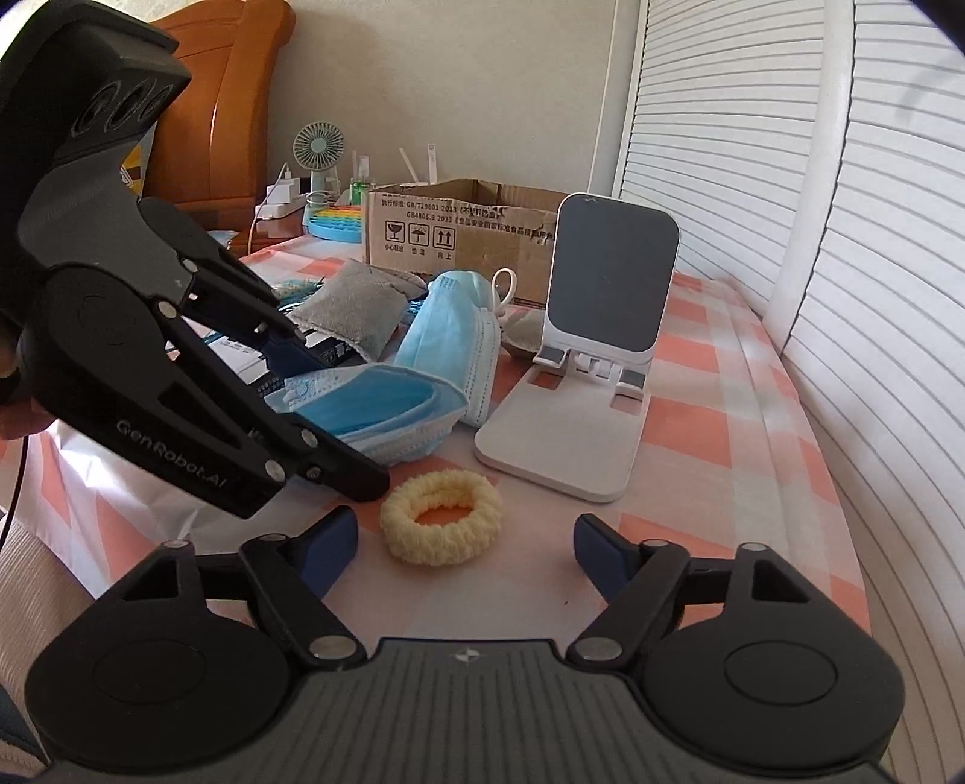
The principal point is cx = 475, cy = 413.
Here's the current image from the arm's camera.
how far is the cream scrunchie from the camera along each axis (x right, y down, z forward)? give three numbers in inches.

[-0.2, 1.7, 5.9]

